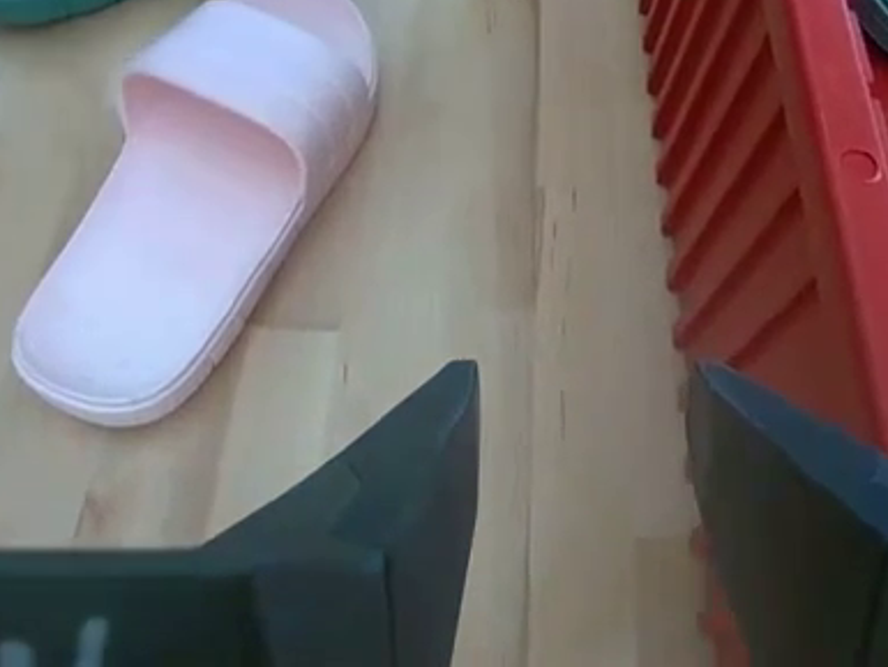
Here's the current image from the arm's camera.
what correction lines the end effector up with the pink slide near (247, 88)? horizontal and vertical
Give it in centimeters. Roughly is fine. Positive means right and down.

-13, -1

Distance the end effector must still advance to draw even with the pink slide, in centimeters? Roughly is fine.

24

